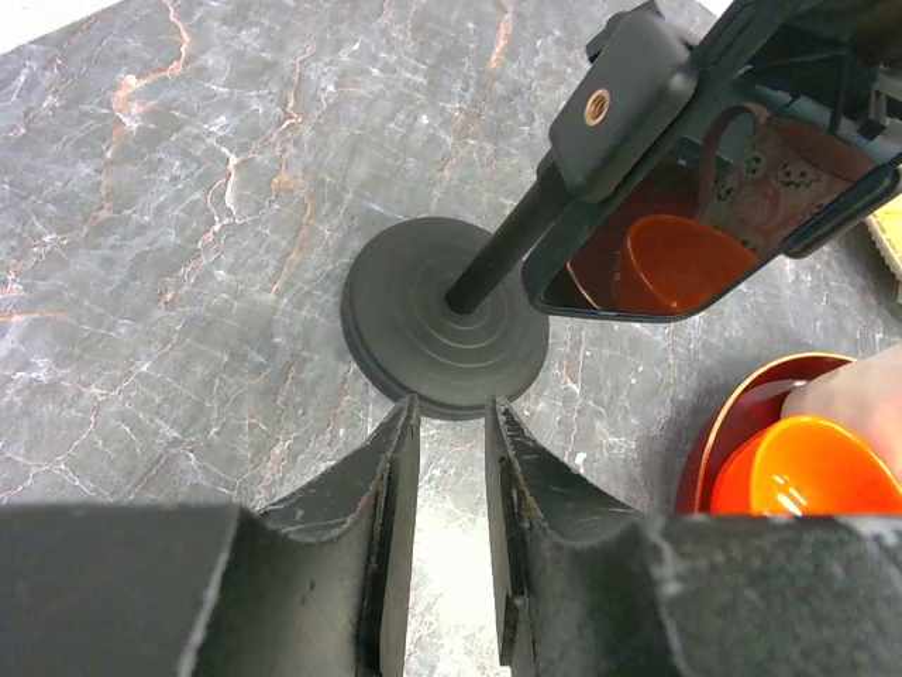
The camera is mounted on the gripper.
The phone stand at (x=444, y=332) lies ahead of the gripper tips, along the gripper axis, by 3.9 inches.
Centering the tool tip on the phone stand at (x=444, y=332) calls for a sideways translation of 0.2 inches left.
